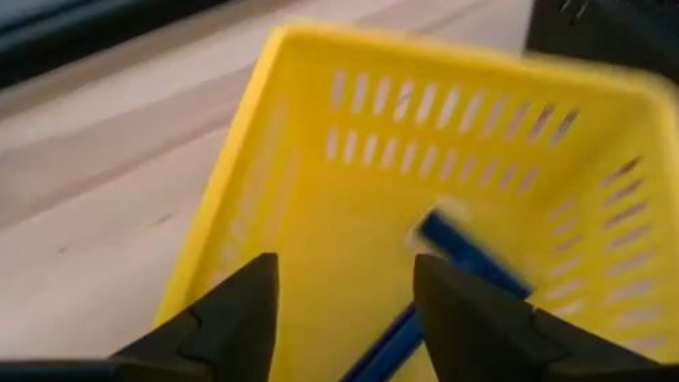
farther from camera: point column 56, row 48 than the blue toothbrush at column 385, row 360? yes
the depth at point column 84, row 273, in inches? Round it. 6 inches
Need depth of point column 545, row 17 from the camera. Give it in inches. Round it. 7 inches
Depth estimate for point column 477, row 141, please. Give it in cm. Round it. 15 centimetres
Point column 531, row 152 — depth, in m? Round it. 0.15 metres
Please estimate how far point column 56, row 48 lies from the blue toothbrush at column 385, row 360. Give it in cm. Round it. 19 centimetres
